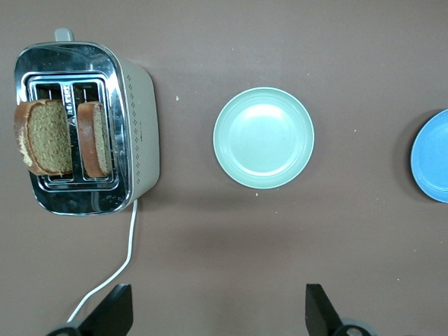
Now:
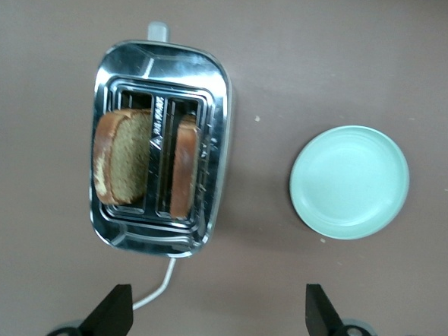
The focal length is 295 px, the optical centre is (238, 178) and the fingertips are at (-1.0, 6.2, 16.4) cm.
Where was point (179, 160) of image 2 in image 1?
[81, 127]
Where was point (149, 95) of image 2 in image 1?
[59, 85]
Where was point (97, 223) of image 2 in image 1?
[39, 196]
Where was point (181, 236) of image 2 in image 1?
[106, 194]
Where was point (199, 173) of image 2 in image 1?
[110, 141]
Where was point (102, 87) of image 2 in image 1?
[21, 85]
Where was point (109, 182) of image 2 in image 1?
[32, 154]
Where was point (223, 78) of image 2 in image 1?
[111, 61]
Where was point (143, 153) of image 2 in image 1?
[67, 133]
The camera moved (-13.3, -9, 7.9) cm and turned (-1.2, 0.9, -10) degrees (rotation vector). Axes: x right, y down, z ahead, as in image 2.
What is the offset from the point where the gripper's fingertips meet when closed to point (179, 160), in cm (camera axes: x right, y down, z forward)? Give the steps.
Match in image 1: (81, 127)
Lens distortion: small
Without the rotation = (81, 127) rotated by (1.2, -0.9, 10) degrees = (86, 93)
Disparity in x = 86 − 179 = -93 px
Pixels from centre = 86 − 238 = -152 px
Depth = (focal length × move right − pixels from centre × move ahead) / disparity = (295 × (-13.3) − (-152) × 7.9) / (-93) = (-3923.5 − (-1200.8)) / (-93) = -2722.7 / (-93) = 29.3 cm
Right of the camera = (x − centre x) × depth / focal length = (179 − 238) × 29.3 / 295 = -5.9 cm
Down from the camera = (y − centre y) × depth / focal length = (160 − 178) × 29.3 / 295 = -1.8 cm
Offset = (right, down, depth) − fingertips = (-5.9, -1.8, 29.3) − (-1.0, 6.2, 16.4) = (-4.9, -8.0, 12.9) cm
Between the fingers? no
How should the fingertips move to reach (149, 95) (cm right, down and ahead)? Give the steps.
Match in image 1: (59, 85)
Lens distortion: small
Without the rotation = (59, 85) rotated by (1.2, -0.9, 10) degrees = (71, 47)
Disparity in x = 71 − 149 = -78 px
Pixels from centre = 71 − 238 = -167 px
Depth = (focal length × move right − pixels from centre × move ahead) / disparity = (295 × (-13.3) − (-167) × 7.9) / (-78) = (-3923.5 − (-1319.3)) / (-78) = -2604.2 / (-78) = 33.4 cm
Right of the camera = (x − centre x) × depth / focal length = (149 − 238) × 33.4 / 295 = -10.1 cm
Down from the camera = (y − centre y) × depth / focal length = (95 − 178) × 33.4 / 295 = -9.4 cm
Offset = (right, down, depth) − fingertips = (-10.1, -9.4, 33.4) − (-1.0, 6.2, 16.4) = (-9.1, -15.6, 17.0) cm
Between the fingers? no
